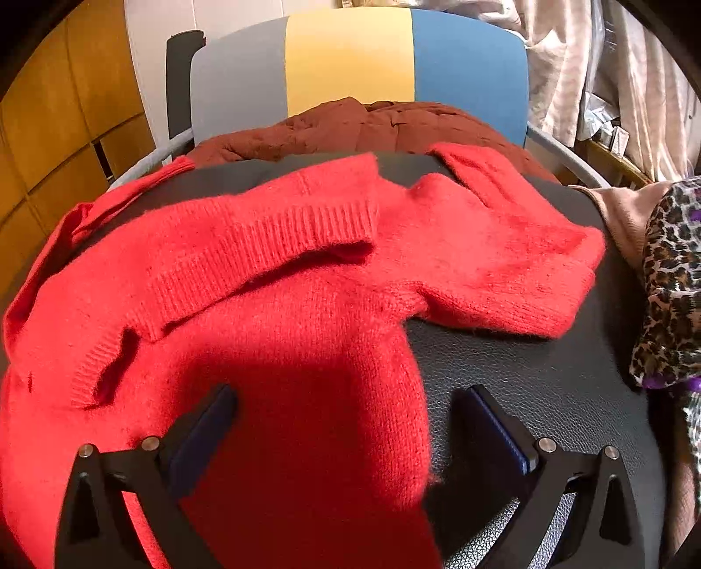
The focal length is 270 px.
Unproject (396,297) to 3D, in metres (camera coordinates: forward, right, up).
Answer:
(0.123, 0.021, 0.004)

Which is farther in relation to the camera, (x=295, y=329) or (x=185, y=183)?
(x=185, y=183)

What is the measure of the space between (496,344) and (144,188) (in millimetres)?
476

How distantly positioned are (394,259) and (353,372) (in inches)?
2.50

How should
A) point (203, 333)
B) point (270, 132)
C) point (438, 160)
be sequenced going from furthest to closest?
point (270, 132)
point (438, 160)
point (203, 333)

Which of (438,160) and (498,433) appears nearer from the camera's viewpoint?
(498,433)

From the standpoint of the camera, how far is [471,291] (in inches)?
4.77

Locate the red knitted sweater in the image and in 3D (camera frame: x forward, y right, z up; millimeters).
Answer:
(307, 314), at (126, -20, -4)

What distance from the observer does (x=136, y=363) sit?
11.1 cm

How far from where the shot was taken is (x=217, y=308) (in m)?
0.13

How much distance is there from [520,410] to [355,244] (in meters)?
0.11

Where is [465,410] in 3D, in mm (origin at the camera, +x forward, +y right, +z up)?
(100, 49, -44)

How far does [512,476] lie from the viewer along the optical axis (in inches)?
2.38

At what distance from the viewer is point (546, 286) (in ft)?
0.39

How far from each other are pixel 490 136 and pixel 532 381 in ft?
1.44

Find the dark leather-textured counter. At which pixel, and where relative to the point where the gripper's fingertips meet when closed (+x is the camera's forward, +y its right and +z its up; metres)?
(547, 376), offset (-0.022, 0.100, 0.000)

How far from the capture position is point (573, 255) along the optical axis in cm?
12.9

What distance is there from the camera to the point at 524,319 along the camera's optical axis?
114mm

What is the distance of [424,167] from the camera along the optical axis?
258 millimetres
